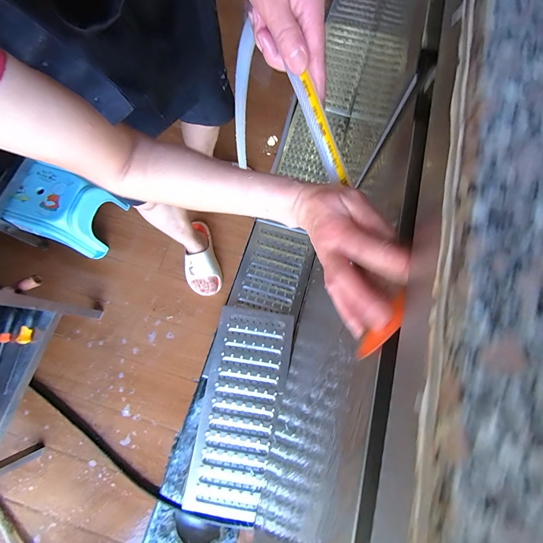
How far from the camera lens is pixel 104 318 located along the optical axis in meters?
0.908

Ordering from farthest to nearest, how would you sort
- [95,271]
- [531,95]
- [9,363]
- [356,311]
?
1. [95,271]
2. [9,363]
3. [356,311]
4. [531,95]

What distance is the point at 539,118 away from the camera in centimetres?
14.1

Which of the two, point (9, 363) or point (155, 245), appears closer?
point (9, 363)

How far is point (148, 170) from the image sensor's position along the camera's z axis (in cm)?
29.4

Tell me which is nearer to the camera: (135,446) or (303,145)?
(135,446)

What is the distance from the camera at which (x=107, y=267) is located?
97.0cm

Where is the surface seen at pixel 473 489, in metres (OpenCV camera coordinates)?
(0.071, 0.077, 0.094)

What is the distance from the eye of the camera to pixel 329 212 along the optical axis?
24.5 cm

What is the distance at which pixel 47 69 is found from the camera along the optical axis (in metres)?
0.179

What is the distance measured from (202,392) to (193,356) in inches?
4.71

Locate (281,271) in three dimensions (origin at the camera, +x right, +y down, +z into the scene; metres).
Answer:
(0.037, 0.001, 0.962)

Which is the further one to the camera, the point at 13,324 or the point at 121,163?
the point at 13,324

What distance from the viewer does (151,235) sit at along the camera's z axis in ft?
3.246

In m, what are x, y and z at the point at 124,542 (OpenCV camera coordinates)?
(-0.400, 0.736, 0.723)

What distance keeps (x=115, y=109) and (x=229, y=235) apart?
0.775 m

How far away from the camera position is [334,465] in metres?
0.727

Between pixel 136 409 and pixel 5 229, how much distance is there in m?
0.686

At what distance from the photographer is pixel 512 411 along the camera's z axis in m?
0.101

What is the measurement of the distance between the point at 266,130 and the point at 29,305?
1.009 m

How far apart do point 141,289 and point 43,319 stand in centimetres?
28.2

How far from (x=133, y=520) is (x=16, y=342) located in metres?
0.577

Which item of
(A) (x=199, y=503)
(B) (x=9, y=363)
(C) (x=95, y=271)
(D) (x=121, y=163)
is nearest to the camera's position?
(D) (x=121, y=163)
